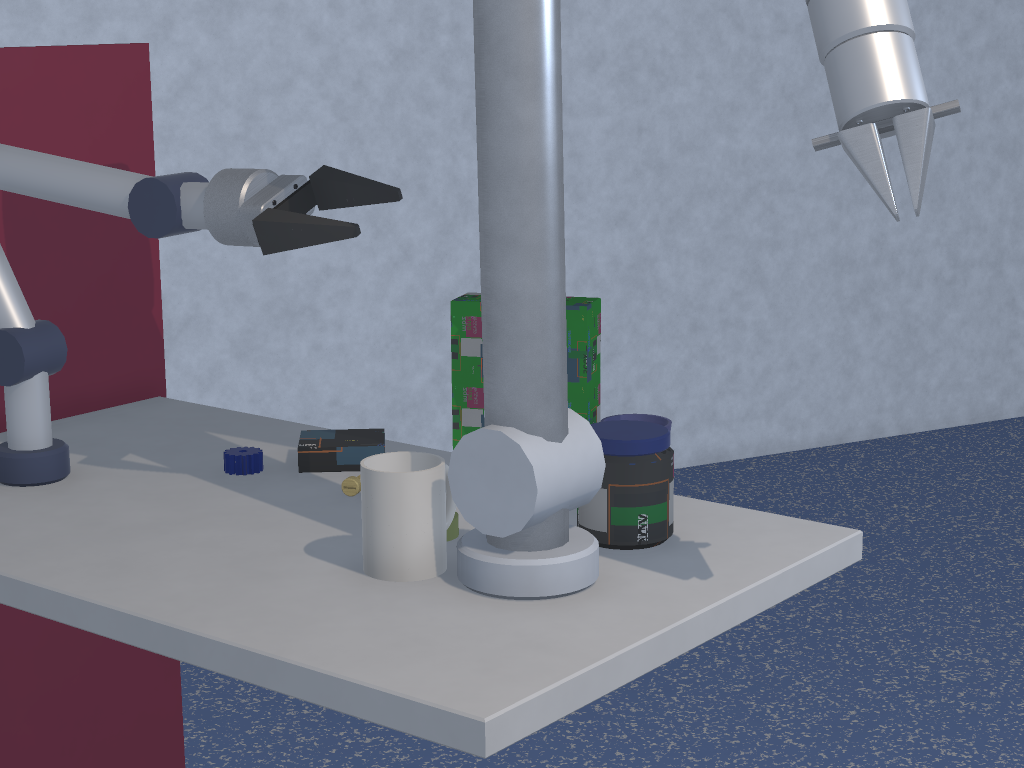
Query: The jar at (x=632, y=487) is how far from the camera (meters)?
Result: 1.59
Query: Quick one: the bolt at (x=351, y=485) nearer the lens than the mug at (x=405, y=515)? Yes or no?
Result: No.
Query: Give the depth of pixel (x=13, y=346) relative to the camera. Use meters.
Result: 1.80
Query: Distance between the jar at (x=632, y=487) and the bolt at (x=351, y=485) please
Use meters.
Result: 0.33
